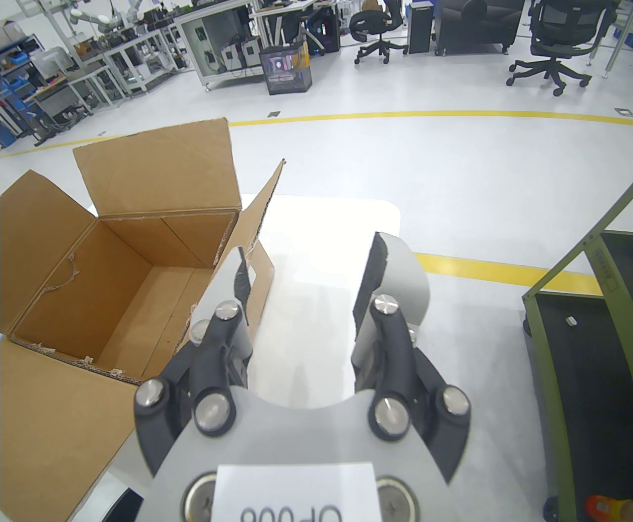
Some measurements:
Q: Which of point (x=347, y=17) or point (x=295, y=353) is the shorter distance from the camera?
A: point (x=295, y=353)
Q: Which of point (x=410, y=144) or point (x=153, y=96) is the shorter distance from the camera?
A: point (x=410, y=144)
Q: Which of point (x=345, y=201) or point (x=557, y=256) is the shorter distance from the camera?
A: point (x=345, y=201)
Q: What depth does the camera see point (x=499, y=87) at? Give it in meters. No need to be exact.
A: roughly 2.0 meters
